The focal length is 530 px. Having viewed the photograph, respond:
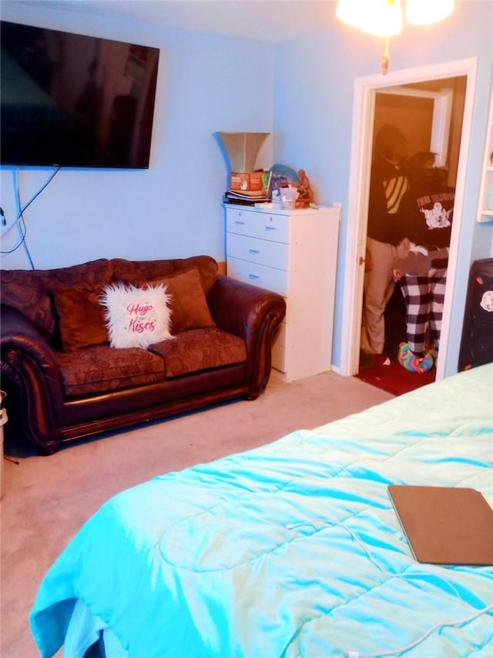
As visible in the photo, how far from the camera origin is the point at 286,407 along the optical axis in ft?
11.3

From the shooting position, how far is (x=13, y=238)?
11.0ft

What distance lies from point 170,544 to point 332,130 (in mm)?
3259

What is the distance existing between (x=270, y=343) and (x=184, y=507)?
2256mm

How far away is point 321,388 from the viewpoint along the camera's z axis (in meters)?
3.74

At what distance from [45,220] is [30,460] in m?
1.55

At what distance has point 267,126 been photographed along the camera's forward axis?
4.24 meters

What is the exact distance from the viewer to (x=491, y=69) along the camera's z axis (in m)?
2.73

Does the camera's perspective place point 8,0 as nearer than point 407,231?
Yes

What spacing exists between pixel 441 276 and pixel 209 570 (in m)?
3.42

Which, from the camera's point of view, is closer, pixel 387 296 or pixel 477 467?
pixel 477 467

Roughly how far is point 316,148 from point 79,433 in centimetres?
257

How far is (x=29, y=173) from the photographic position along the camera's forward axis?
10.9 feet

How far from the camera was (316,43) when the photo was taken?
370 centimetres

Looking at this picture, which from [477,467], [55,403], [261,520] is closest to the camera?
[261,520]

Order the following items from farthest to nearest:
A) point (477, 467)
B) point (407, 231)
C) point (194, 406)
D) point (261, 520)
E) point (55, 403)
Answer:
1. point (407, 231)
2. point (194, 406)
3. point (55, 403)
4. point (477, 467)
5. point (261, 520)

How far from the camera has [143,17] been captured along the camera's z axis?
11.2 feet

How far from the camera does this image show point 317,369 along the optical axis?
13.1 ft

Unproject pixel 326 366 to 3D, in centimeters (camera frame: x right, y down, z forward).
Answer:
(61, 29, 404)

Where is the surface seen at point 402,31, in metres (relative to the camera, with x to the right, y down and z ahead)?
(0.92, -1.75, 3.10)

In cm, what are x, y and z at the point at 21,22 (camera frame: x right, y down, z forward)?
(-133, -180, 311)

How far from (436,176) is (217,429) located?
275 centimetres

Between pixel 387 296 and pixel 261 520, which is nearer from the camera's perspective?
pixel 261 520
